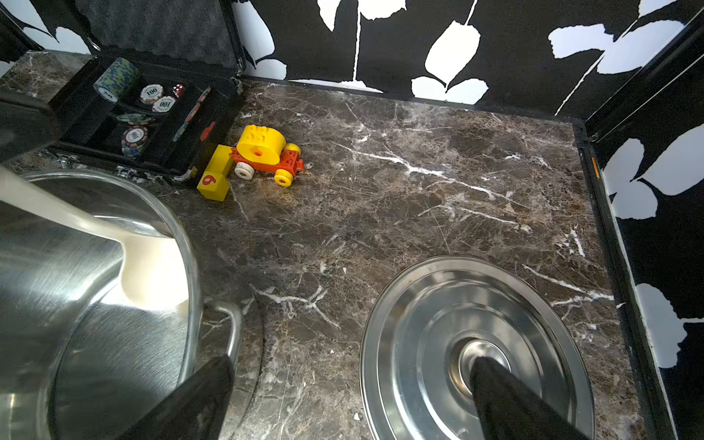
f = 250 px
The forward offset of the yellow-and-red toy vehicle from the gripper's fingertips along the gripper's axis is 0.296 meters.
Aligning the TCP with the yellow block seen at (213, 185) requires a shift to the left.
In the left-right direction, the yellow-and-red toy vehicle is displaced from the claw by 0.126 meters left.
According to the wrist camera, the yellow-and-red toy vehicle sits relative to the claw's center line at 0.019 meters up.
